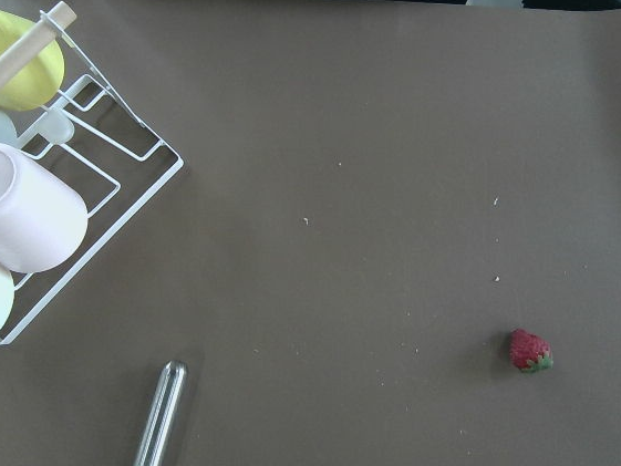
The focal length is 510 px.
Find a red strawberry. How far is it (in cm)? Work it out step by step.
Location: (529, 352)
Endpoints: (531, 334), (531, 372)
Span in the image = 372 - 334 = 38 px
True span ≈ 3.0 cm
Distance from the camera = focal length × true span / span in the image = 510 × 3.0 / 38 = 40.3 cm
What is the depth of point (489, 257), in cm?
46.5
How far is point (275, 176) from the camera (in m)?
0.485
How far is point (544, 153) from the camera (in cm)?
48.5
